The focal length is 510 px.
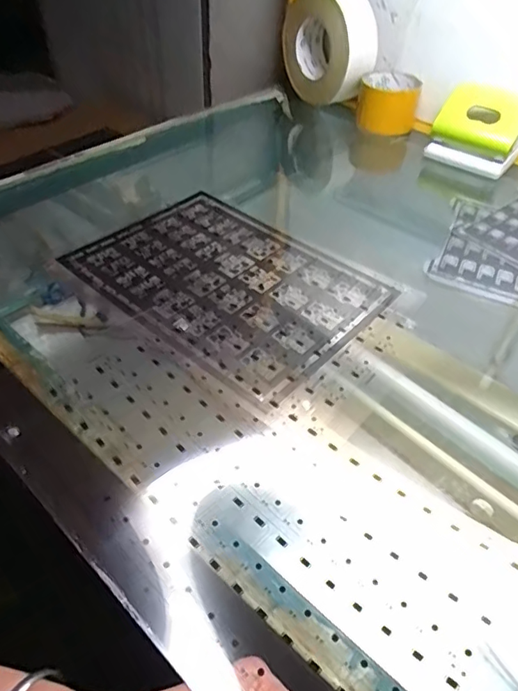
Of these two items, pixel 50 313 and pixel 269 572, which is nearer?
pixel 269 572

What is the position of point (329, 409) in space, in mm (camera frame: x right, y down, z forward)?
(48, 44, 347)

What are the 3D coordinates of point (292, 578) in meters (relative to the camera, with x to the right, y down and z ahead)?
(0.018, 0.122, 0.265)

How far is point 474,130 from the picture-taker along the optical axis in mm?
622

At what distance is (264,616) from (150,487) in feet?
0.299

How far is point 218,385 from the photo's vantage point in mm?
353

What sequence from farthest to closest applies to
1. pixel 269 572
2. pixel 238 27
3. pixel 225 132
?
1. pixel 238 27
2. pixel 225 132
3. pixel 269 572

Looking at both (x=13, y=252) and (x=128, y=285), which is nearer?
(x=128, y=285)

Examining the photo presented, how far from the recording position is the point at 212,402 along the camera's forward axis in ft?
1.117

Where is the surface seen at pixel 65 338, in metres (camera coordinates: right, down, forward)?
(-0.239, -0.009, 0.624)

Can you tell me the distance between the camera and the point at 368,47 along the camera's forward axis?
2.234 feet

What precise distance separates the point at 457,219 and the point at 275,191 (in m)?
0.474

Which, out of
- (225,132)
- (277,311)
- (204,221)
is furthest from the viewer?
(225,132)

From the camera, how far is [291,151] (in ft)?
2.825

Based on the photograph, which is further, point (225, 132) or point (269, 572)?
point (225, 132)

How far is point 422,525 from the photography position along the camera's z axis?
28.4cm

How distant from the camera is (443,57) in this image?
68.8 centimetres

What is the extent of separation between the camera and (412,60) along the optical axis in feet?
2.284

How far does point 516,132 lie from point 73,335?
587 mm

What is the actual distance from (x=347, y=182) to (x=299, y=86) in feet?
0.535

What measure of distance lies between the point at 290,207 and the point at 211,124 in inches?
11.07

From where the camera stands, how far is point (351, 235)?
93.0 cm

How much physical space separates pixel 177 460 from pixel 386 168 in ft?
2.091
